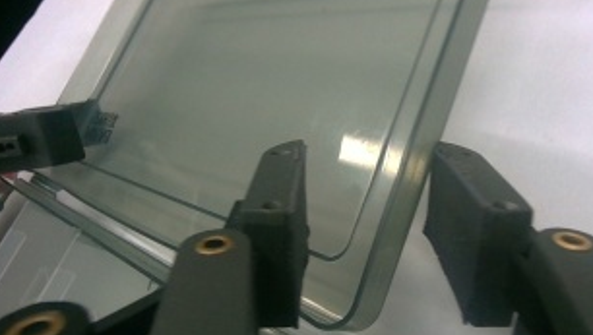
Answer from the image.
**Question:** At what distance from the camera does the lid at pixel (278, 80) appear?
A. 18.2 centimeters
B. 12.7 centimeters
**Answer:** A

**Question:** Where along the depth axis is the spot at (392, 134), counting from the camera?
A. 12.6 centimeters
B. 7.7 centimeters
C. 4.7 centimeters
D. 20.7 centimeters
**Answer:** A

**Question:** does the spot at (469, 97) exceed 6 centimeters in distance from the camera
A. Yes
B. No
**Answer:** A

